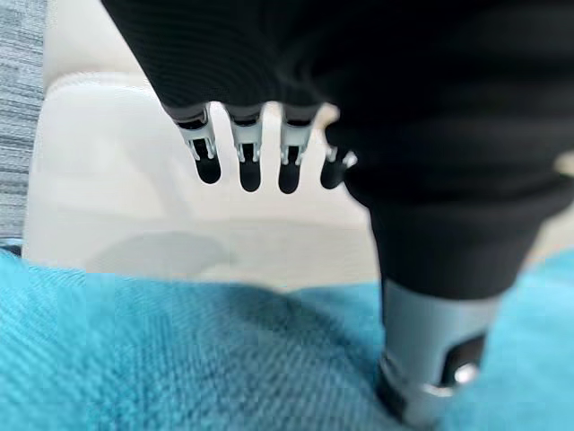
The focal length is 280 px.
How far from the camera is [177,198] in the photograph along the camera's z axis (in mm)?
158

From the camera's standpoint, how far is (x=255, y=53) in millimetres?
65

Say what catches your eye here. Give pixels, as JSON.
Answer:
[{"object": "blue cloth", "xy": [180, 360]}]

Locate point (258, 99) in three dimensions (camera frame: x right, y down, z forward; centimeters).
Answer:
(-1.0, -4.0, 8.5)

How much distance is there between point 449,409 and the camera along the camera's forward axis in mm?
84

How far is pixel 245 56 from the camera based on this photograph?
0.07 metres

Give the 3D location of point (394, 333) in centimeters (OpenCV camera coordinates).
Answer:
(2.6, 2.6, 7.3)

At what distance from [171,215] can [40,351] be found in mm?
89

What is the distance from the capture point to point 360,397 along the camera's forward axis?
83 millimetres

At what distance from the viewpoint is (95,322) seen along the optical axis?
0.09 meters

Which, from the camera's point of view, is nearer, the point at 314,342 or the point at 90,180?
the point at 314,342

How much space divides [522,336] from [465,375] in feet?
0.36

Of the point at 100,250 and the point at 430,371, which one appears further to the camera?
the point at 100,250

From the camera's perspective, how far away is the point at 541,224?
1.99 inches

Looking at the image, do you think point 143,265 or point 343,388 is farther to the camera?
point 143,265

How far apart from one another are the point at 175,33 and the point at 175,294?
8.8cm

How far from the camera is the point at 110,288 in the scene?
0.11 metres

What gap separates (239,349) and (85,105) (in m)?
0.15
